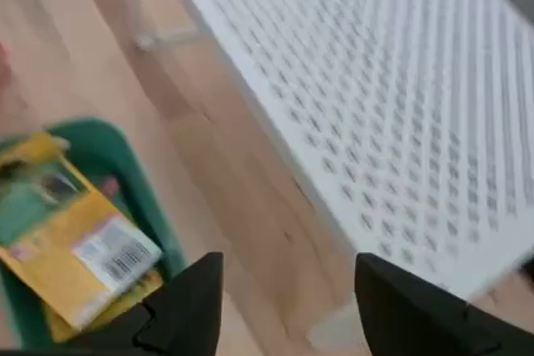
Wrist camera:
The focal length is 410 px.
How far are the pincers' tips from the yellow-and-green crayon box @ [56, 242] in mm?
194

